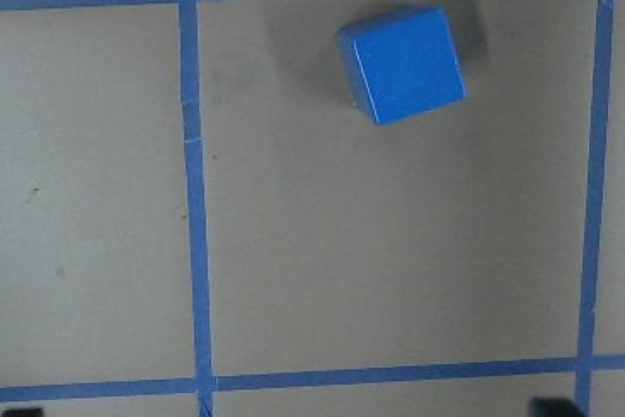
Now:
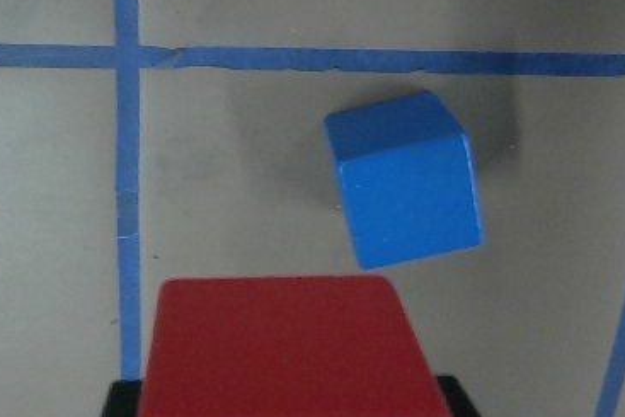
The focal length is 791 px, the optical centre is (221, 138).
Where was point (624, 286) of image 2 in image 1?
[583, 158]
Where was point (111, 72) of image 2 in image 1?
[175, 6]
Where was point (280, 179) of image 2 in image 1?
[306, 84]
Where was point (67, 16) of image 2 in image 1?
out of view
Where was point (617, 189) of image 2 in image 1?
[565, 75]
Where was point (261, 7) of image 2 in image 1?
out of view
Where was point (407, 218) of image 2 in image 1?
[406, 78]
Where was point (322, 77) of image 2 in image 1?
out of view
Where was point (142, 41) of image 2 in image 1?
out of view
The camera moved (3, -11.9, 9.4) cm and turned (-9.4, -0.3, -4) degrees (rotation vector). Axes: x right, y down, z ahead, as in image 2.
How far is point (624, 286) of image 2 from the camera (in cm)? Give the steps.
In image 1: (583, 158)
Lens distortion: small
With the camera's turn undone = (583, 158) rotated by (9.4, 0.3, 4) degrees = (593, 53)
Disparity in y = 53 - 286 = -233 px
Pixels from centre = 53 - 138 = -85 px
Depth = (focal length · move down - pixels from centre · move ahead) / disparity = (791 · (-11.9) - (-85) · 9.4) / (-233) = (-9412.9 - (-799)) / (-233) = -8613.9 / (-233) = 37.0 cm
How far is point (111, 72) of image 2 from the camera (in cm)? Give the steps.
In image 1: (175, 6)
Lens distortion: small
With the camera's turn undone = (175, 6) rotated by (9.4, 0.3, 4) degrees = (192, -135)
Disparity in y = -135 - 72 = -207 px
Pixels from centre = -135 - 138 = -273 px
Depth = (focal length · move down - pixels from centre · move ahead) / disparity = (791 · (-11.9) - (-273) · 9.4) / (-207) = (-9412.9 - (-2566.2)) / (-207) = -6846.7 / (-207) = 33.1 cm
